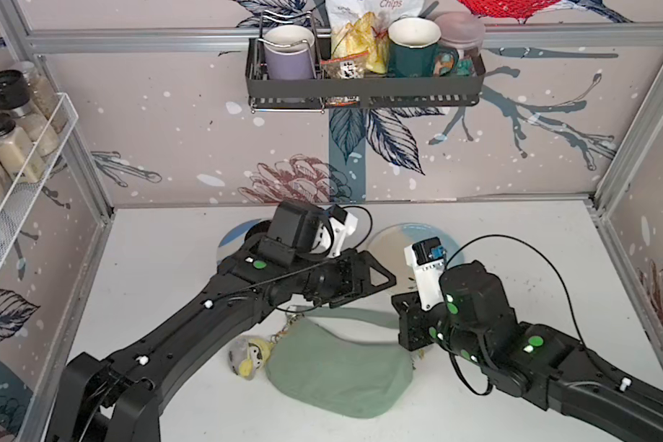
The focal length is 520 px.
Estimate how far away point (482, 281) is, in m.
0.591
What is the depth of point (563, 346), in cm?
56.9
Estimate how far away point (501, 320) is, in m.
0.602
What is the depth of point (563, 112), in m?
1.136
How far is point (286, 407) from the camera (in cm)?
92.4
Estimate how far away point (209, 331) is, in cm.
54.1
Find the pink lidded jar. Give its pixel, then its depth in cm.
(463, 33), 86.0 cm
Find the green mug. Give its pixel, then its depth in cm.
(415, 46), 81.2 cm
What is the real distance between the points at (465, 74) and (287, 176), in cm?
48.5
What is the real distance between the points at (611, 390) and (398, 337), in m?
0.279
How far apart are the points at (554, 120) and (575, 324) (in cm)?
70.1
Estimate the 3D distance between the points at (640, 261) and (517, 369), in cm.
76.3
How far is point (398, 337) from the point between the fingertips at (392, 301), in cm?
9.0
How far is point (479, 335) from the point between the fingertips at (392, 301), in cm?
22.2
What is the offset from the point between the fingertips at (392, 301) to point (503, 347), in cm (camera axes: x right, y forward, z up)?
10.6, -19.4, -3.4
